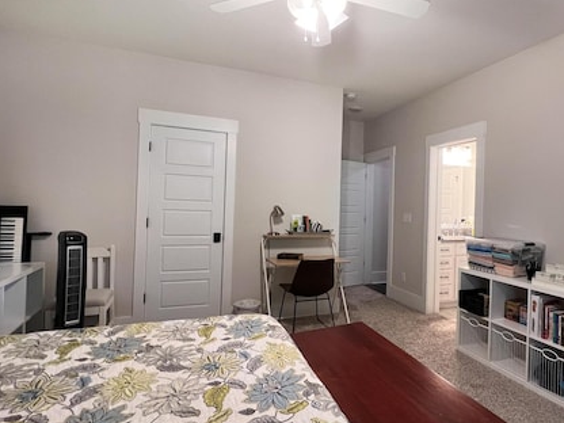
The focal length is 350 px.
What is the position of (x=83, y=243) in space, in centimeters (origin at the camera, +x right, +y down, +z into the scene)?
(-136, 22, 279)

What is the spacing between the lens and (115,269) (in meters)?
3.46

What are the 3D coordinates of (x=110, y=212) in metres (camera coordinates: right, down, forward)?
(-1.47, 0.00, 3.45)

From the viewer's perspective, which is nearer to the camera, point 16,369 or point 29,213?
point 16,369

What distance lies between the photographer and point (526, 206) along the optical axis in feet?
8.59

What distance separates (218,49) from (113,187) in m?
1.55

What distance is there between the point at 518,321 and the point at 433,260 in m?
1.43

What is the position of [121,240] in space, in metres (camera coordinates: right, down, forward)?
(-1.39, 0.26, 3.47)

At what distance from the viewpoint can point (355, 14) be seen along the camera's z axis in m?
2.38

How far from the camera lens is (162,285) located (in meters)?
3.56

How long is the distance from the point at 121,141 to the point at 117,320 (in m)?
1.60

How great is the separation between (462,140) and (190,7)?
2.66 m

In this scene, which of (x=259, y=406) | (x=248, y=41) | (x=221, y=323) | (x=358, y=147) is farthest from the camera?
(x=358, y=147)

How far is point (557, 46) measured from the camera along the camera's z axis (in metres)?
2.33

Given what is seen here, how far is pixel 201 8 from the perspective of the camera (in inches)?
99.8

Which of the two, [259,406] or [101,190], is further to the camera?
[101,190]

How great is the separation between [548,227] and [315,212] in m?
2.26

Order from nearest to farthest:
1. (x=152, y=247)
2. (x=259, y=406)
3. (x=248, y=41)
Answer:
1. (x=259, y=406)
2. (x=248, y=41)
3. (x=152, y=247)

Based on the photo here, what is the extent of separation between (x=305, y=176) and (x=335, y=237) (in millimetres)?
758

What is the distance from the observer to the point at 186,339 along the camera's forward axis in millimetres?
1605

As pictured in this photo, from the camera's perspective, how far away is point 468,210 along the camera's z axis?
4.52 m

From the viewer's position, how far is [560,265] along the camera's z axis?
215 cm

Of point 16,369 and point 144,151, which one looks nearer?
point 16,369
